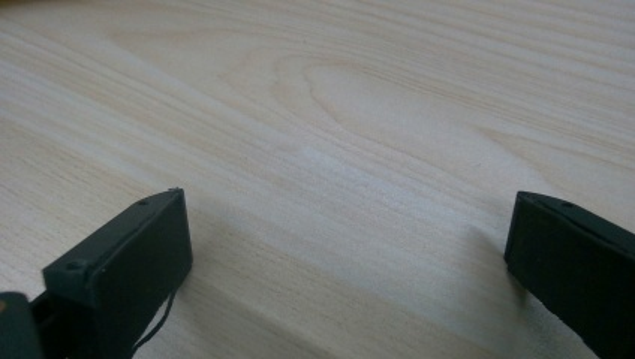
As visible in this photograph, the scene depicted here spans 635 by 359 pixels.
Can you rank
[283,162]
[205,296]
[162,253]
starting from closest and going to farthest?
[162,253]
[205,296]
[283,162]

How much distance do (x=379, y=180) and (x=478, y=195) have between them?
32mm

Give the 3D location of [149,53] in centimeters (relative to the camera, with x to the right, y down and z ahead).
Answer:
(-7.1, -5.4, 13.7)

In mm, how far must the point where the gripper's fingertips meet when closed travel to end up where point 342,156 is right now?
17

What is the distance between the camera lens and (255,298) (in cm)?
9.1

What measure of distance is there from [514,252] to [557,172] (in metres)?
0.043

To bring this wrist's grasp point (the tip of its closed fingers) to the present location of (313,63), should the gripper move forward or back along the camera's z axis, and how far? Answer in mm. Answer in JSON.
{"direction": "forward", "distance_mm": 21}

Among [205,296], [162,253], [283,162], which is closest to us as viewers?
[162,253]

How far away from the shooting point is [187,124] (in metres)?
0.120

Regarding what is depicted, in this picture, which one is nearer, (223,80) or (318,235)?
(318,235)

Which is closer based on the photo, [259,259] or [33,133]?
[259,259]

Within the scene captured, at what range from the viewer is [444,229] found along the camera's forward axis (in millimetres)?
100

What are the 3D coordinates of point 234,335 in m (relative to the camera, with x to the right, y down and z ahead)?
(-0.022, 0.042, 0.087)

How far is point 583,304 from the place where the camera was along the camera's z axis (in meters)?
0.066

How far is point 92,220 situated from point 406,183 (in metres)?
0.102

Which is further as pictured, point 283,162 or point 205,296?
point 283,162

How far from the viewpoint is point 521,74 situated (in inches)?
5.14

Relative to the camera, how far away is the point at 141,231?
0.062 metres

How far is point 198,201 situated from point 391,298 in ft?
0.219

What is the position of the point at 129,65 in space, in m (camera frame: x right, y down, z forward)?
(-0.078, -0.048, 0.134)

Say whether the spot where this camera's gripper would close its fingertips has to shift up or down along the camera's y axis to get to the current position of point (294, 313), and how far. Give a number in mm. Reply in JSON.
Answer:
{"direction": "down", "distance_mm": 28}

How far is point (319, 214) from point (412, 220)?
2.9 centimetres

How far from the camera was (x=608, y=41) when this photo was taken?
138mm

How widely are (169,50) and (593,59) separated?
178 mm

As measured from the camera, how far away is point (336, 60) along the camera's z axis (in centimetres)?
13.4

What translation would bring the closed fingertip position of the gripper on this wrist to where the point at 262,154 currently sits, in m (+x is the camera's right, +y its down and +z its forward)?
(-0.028, -0.017, 0.001)

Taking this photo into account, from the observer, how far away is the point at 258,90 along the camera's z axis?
0.127m
